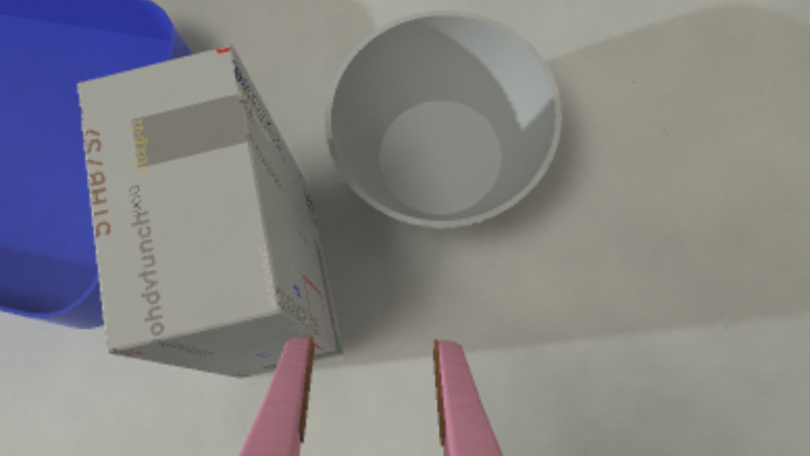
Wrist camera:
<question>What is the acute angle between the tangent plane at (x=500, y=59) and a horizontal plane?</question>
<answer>72 degrees</answer>
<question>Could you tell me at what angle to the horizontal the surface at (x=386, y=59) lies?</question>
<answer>72 degrees</answer>
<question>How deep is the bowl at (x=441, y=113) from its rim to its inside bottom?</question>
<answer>2 inches</answer>
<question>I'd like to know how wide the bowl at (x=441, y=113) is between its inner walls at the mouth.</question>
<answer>4 inches</answer>
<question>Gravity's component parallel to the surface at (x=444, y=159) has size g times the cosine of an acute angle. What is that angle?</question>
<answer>90 degrees</answer>
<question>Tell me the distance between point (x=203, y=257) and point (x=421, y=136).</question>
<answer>7 inches</answer>
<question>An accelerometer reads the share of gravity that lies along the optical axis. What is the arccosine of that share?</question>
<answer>16 degrees</answer>
